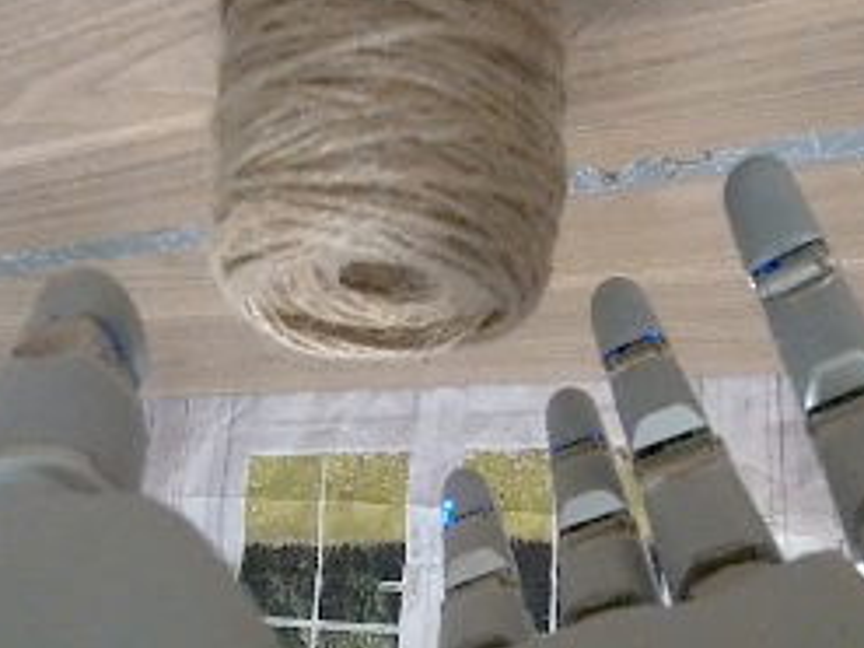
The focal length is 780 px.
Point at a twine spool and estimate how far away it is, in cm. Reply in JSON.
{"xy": [390, 96], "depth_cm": 12.5}
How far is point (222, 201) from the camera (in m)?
0.14
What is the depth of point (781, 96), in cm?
25.5
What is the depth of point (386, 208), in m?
0.12
